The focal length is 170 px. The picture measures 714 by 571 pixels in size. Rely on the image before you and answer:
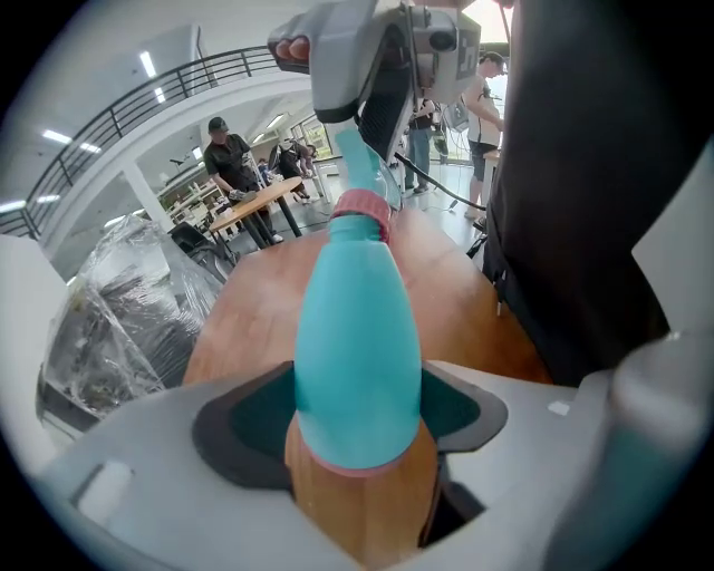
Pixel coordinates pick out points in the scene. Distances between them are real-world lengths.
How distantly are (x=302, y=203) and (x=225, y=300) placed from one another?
3.310 meters

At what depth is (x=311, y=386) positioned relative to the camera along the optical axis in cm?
6.6

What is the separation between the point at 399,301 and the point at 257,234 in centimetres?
164.8

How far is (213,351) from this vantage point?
253mm

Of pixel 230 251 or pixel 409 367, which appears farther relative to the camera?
pixel 230 251

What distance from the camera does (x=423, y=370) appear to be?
0.073 m

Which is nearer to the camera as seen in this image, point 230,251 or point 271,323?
point 271,323

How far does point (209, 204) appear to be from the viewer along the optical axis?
242.4cm

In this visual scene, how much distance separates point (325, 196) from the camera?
2.945 metres

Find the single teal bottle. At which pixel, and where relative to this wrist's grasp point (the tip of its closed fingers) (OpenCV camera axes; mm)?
(358, 325), offset (-7, -35, -44)

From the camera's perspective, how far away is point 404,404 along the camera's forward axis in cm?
6.5

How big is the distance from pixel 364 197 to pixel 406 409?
103 mm

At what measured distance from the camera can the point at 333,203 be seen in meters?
2.744

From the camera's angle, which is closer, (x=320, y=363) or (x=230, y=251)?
(x=320, y=363)

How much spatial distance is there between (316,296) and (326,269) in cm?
1.3

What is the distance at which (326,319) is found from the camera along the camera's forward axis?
6.9cm

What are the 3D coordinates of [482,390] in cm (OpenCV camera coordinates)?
(4.3, 3.8, 4.4)

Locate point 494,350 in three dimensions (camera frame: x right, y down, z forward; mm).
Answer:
(173, 89, 167)
